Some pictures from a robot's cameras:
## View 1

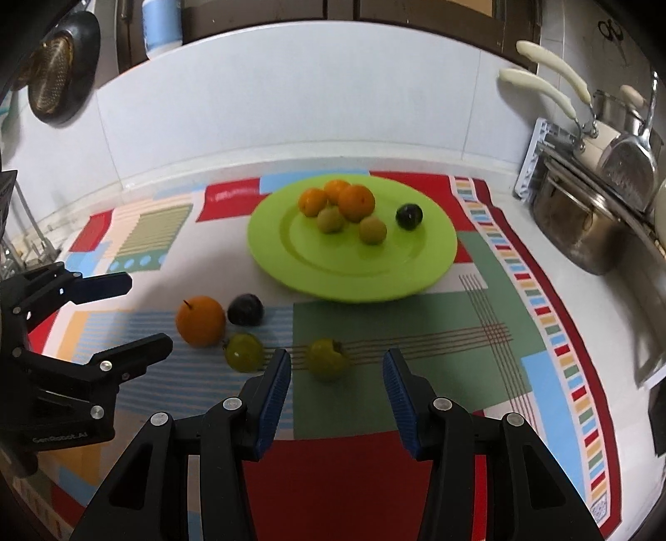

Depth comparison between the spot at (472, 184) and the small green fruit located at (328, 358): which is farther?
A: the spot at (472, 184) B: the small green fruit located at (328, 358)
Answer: A
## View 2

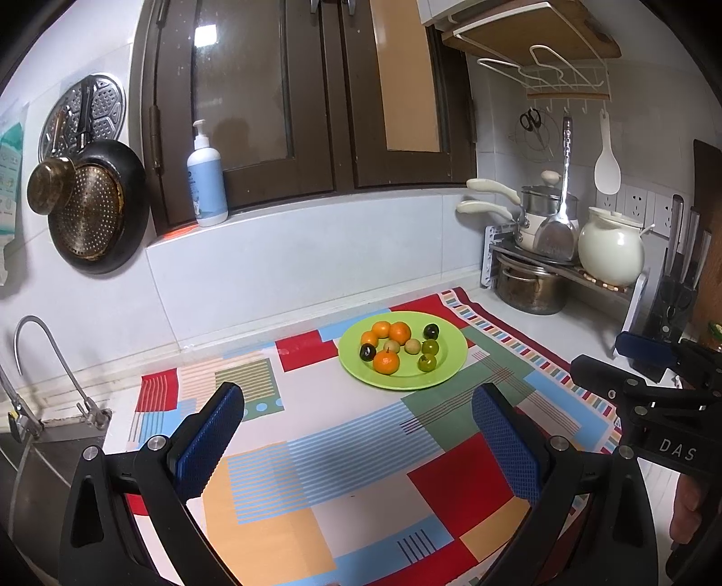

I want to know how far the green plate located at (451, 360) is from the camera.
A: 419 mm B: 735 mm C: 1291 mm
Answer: A
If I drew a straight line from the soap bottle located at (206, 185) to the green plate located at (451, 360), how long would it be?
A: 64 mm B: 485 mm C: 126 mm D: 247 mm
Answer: B
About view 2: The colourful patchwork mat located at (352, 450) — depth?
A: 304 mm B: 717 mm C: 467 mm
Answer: A
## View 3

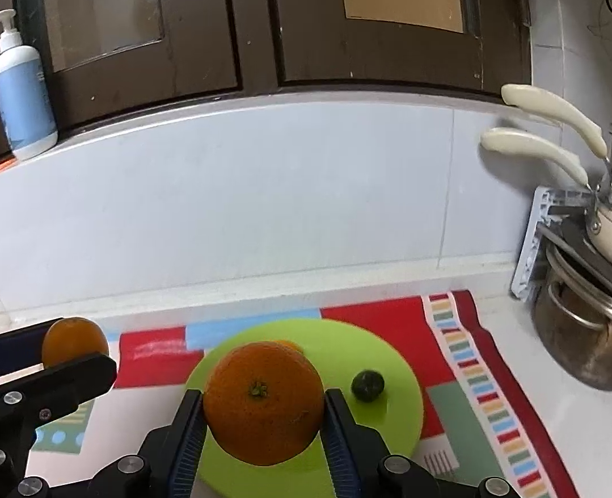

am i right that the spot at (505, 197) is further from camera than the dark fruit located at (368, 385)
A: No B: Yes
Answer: B
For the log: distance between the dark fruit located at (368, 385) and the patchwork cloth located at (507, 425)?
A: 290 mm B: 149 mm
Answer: B
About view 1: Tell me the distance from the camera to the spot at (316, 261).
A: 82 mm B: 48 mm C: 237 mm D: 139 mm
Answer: C
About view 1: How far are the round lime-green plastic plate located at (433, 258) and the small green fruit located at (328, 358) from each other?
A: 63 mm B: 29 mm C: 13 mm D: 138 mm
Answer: D
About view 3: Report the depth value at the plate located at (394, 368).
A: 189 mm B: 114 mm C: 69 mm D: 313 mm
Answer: D
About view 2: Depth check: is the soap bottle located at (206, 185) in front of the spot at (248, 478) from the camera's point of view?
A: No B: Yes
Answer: A
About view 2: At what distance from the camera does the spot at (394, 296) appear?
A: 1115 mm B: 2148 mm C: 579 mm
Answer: C
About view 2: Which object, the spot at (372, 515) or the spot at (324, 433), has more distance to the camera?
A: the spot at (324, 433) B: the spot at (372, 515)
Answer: A
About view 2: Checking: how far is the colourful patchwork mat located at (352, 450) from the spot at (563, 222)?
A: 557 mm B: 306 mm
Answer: A
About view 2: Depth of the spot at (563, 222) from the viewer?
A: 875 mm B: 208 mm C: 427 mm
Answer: C
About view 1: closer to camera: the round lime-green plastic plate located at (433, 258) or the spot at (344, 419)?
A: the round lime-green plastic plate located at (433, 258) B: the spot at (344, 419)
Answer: B
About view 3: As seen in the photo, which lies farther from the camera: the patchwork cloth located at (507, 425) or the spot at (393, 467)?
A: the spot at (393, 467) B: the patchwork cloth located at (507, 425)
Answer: B
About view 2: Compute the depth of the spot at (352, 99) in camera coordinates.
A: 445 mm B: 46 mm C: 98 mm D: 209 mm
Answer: A
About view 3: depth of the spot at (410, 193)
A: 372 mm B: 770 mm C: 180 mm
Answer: A
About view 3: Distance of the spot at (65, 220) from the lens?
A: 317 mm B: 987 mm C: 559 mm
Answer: A
